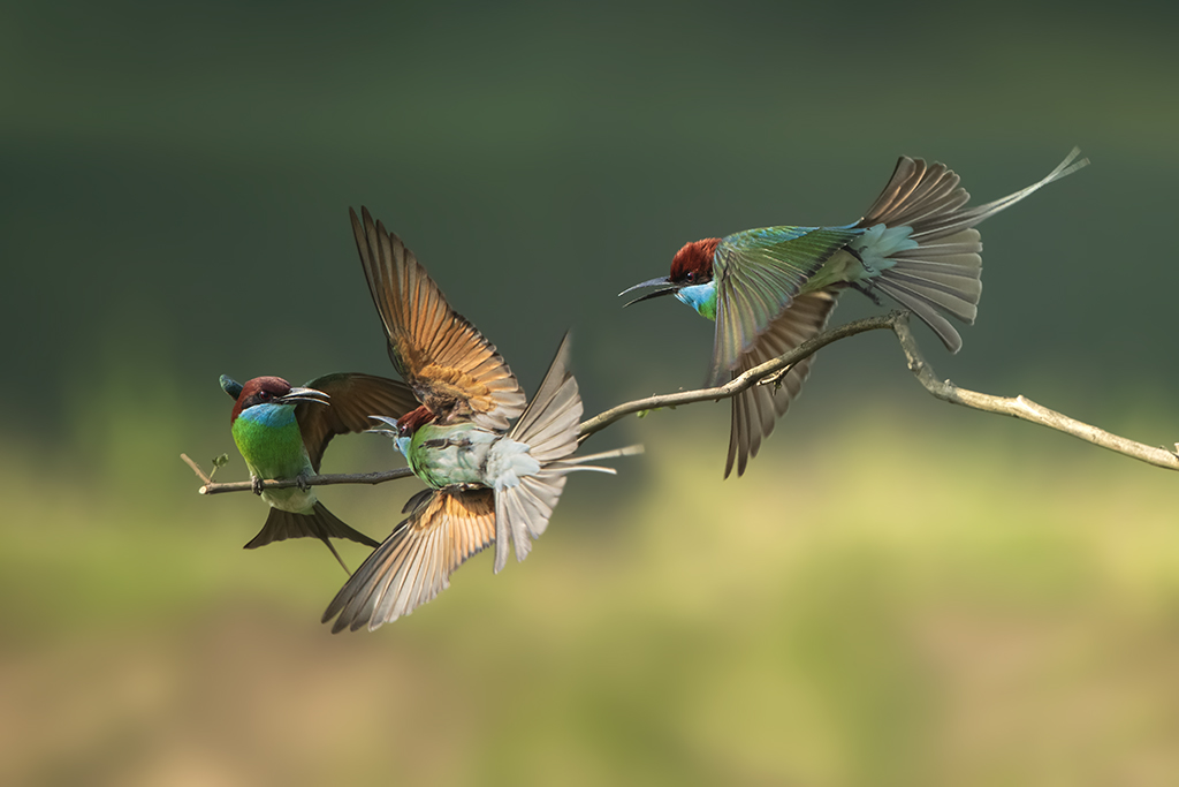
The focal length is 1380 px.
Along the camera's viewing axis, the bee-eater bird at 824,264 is 75 cm out.
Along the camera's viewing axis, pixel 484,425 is 71 cm out.
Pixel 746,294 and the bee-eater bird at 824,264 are 8 cm apart.
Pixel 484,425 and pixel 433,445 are 3 cm apart.
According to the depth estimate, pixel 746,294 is 69 cm from the camera.
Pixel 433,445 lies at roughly 71 cm from the camera.
